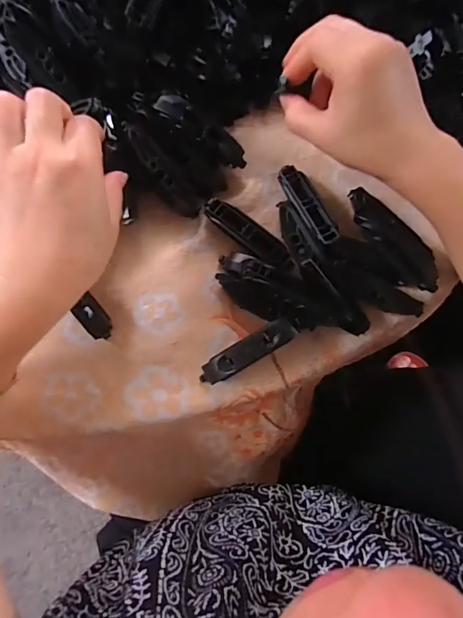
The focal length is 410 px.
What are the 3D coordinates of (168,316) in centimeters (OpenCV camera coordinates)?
(-4.9, 0.6, 31.5)

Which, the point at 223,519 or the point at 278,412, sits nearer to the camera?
the point at 223,519

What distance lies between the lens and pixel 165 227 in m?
0.322

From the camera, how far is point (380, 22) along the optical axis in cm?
30.7

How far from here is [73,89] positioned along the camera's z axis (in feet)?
0.979

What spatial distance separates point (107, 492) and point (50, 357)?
0.561 ft

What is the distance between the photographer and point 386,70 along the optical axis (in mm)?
253

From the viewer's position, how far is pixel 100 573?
0.964 feet

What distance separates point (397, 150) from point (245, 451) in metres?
0.276

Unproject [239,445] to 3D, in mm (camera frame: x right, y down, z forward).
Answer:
(8, 125, 371)

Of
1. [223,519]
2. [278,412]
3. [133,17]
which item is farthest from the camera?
[278,412]

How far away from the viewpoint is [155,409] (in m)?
0.302

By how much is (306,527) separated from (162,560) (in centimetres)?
11.8

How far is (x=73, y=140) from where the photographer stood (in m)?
0.232

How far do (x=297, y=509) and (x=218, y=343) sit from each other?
0.156 m

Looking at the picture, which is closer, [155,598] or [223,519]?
[155,598]

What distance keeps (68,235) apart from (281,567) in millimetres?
267

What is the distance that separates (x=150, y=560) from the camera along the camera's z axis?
0.257 metres

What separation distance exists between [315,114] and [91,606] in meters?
0.356

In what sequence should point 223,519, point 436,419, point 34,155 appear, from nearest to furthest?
point 34,155
point 223,519
point 436,419

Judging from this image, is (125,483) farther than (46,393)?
Yes

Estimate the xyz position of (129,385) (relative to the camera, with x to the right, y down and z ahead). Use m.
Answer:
(-0.076, 0.057, 0.304)

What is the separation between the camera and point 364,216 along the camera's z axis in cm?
30.5
